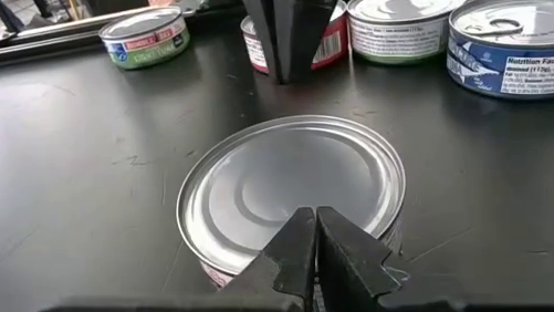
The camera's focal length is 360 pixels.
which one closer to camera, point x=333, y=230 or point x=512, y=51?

point x=333, y=230

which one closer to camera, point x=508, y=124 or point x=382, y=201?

point x=382, y=201

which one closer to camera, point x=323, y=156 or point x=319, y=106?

point x=323, y=156

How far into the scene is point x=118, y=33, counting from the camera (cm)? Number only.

34.6

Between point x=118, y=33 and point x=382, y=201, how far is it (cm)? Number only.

32.2

